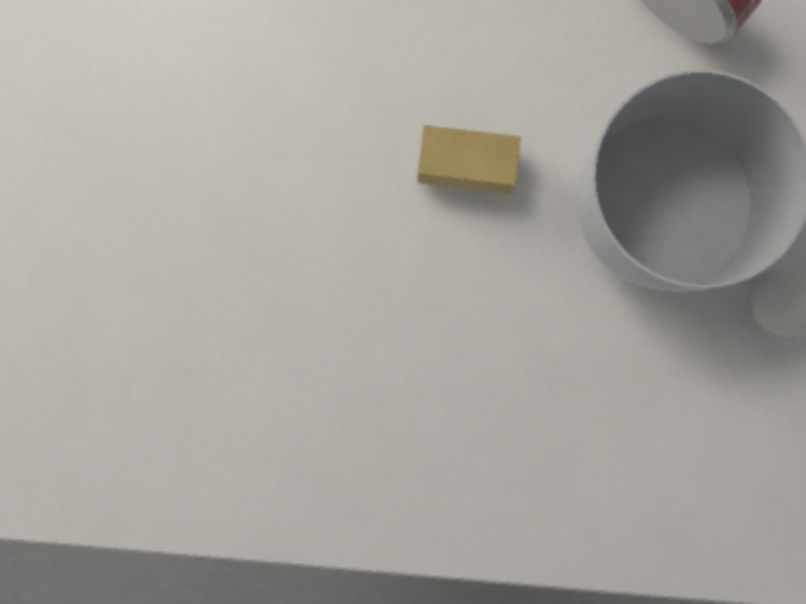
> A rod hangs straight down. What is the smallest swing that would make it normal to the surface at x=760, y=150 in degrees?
86
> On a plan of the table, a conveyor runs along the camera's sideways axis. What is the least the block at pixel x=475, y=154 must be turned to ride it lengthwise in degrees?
7
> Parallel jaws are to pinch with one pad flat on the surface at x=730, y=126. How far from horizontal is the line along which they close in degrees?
5
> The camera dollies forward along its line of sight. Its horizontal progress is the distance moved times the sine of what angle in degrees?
3
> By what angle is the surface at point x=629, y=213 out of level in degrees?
0
